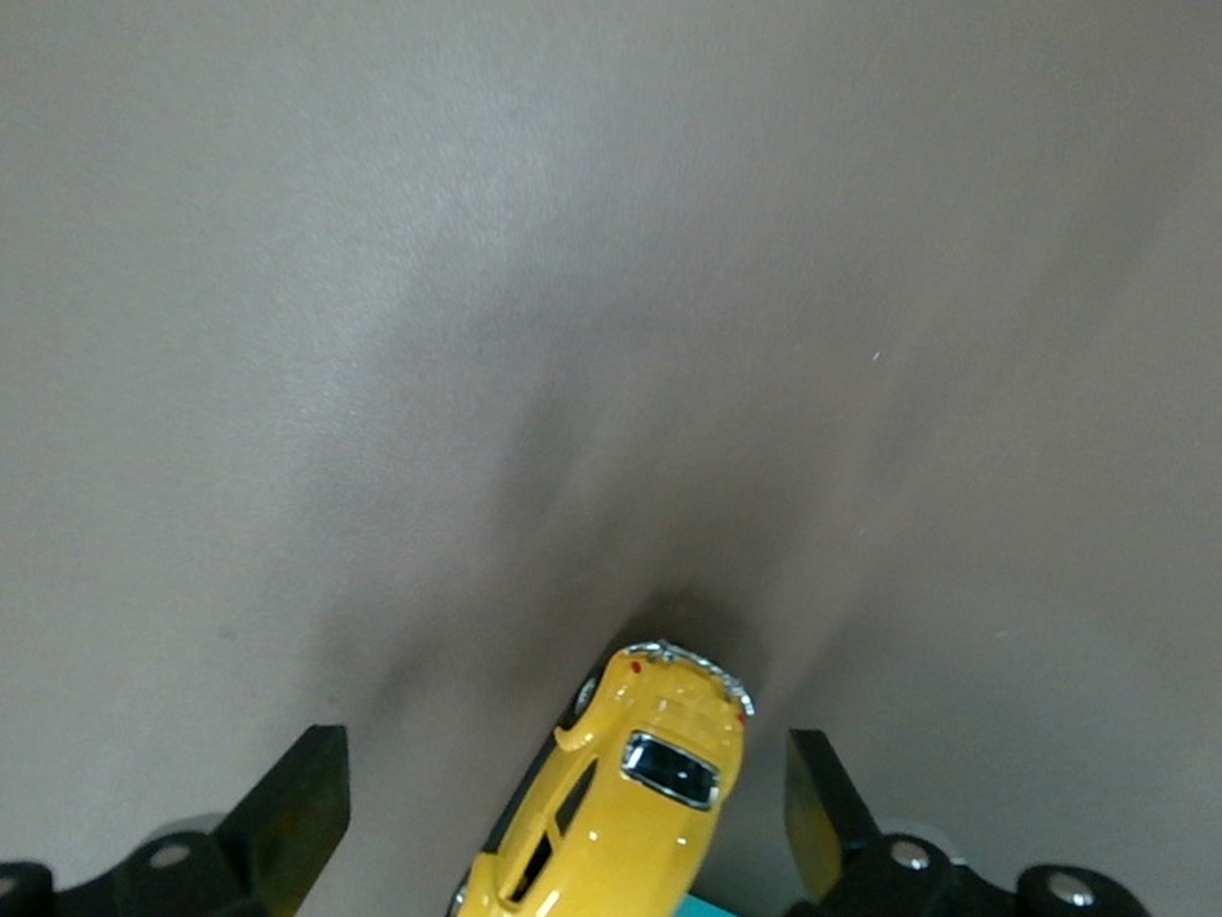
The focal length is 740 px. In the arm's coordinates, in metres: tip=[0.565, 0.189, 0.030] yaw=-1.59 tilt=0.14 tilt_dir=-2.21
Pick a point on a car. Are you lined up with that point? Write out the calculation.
Car: pixel (604, 830)
Spot straight below the gripper: (563, 672)
Offset right in the image ≈ 0.006 m
Offset up in the image ≈ -0.020 m
Image right, in the arm's axes = (cos(yaw), sin(yaw)) = (cos(-1.59), sin(-1.59)) = (-0.019, -1.000)
Image up, in the arm's axes = (-sin(yaw), cos(yaw)) = (1.000, -0.019)
Move = offset right × image right + offset up × image up = 0.006 × (-0.019, -1.000) + (-0.020) × (1.000, -0.019) = (-0.020, -0.006) m
New position = tip + move = (0.565, 0.189) + (-0.020, -0.006) = (0.545, 0.183) m
Distance to move = √((-0.020)² + (-0.006)²) = 0.021 m
Lined up (within 0.02 m)? 0.021 ≥ 0.02, so no
